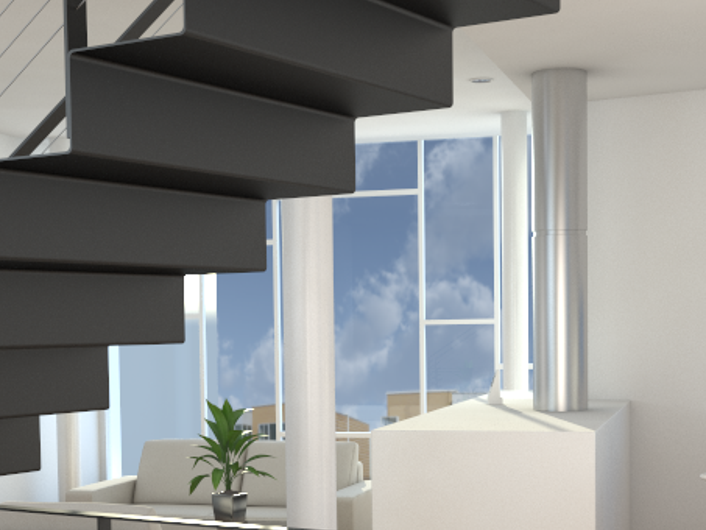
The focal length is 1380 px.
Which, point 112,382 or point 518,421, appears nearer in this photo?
point 518,421

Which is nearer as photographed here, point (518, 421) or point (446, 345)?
point (518, 421)

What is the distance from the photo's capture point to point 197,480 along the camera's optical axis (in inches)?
249

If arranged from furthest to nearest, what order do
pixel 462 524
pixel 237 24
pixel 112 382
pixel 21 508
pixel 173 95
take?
pixel 112 382 > pixel 462 524 > pixel 21 508 > pixel 173 95 > pixel 237 24

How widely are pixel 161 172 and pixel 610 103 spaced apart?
4053 mm

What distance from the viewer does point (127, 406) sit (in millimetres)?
9686

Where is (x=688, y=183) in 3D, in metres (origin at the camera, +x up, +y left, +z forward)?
(0.35, -1.47, 6.16)

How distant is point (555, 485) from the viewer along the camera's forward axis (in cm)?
448

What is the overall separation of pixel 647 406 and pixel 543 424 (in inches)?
61.4

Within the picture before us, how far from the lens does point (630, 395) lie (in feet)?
20.5

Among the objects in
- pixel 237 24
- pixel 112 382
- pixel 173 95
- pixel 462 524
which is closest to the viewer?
pixel 237 24

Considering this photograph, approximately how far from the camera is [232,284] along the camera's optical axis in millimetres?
9518

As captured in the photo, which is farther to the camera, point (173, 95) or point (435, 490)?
point (435, 490)

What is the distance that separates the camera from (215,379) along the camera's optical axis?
952 cm

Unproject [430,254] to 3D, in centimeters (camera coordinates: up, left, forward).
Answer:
(6, -51, 917)

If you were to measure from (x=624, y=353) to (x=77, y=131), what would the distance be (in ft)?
14.2

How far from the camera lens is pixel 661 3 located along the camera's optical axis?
4500mm

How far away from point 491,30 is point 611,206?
173 cm

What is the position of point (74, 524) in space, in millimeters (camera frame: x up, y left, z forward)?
(-940, 1013, 4931)

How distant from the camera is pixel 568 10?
456 cm

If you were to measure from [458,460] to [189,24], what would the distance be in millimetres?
2632

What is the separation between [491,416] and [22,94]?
10.7 feet

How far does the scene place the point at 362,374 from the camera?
30.4 feet
